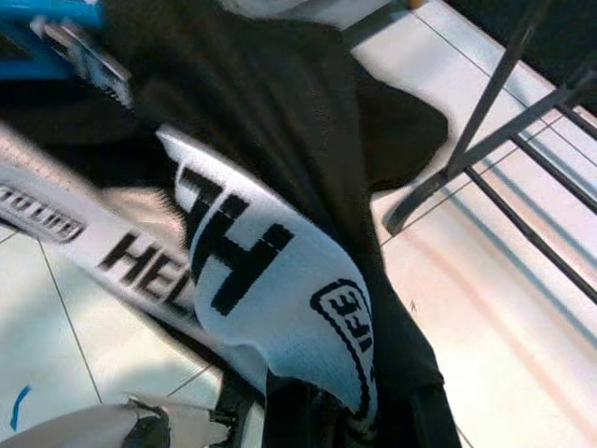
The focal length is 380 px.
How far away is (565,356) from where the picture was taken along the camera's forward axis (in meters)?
0.608

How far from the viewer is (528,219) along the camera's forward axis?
68.6 cm

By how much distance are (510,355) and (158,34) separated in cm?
71.2

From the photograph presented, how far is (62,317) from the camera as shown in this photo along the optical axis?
79.5 cm

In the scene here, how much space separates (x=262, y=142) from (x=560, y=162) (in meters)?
0.808

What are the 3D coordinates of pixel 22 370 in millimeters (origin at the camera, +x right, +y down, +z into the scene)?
(-550, 303, 758)

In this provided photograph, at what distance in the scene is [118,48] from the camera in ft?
0.306

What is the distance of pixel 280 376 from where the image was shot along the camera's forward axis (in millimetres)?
66

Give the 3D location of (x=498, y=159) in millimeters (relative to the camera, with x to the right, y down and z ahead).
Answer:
(388, -115, 730)

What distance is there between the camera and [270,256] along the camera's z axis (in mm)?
67

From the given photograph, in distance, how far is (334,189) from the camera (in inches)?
3.27

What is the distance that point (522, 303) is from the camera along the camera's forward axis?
2.114ft

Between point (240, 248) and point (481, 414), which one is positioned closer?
point (240, 248)

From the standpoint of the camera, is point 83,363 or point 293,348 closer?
point 293,348

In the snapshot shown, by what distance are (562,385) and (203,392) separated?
23.78 inches

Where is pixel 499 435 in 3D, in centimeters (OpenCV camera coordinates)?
(31.5, 33.8, 59.0)

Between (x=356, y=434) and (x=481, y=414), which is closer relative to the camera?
(x=356, y=434)

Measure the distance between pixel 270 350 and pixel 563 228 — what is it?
2.531ft

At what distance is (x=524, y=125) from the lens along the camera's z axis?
0.655 meters

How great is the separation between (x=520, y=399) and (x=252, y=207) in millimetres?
706

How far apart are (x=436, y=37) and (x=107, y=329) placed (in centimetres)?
94.7
